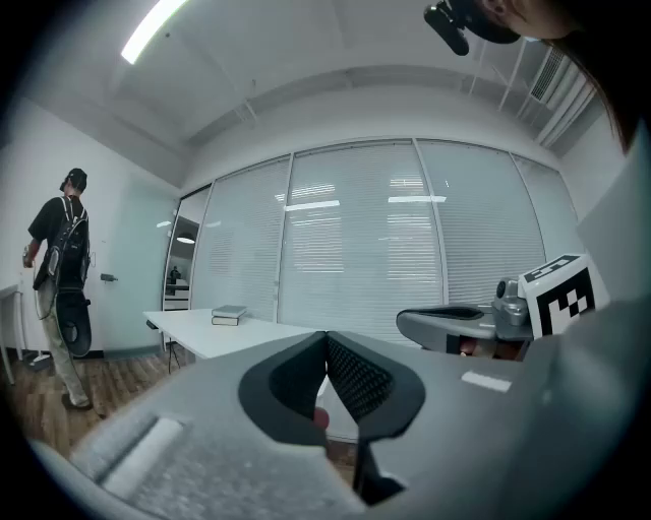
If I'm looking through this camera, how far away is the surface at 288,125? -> around 144.9 centimetres
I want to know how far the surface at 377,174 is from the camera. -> around 106.5 centimetres
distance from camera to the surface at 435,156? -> around 96.8 centimetres
